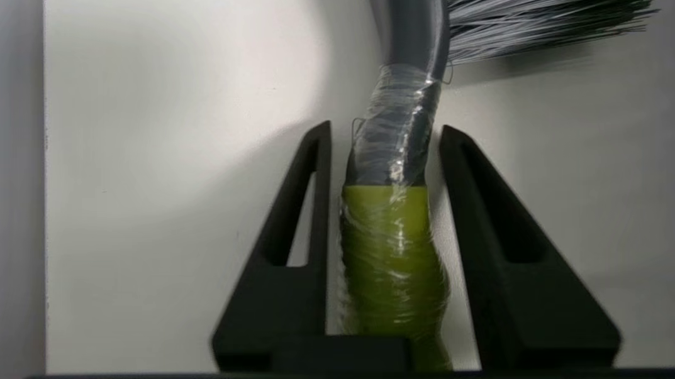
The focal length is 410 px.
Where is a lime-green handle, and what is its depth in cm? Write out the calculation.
Location: (396, 280)
Edge pixels: (346, 280), (446, 276)
Apparent size = sqrt((446 - 346)**2 + (280 - 276)**2) = 100 px
Real size ~ 2.3 cm
Distance = focal length * real size / apparent size = 410 * 2.3 / 100 = 9.4 cm
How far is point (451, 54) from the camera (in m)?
0.12
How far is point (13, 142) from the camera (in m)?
0.12
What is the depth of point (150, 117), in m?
0.12
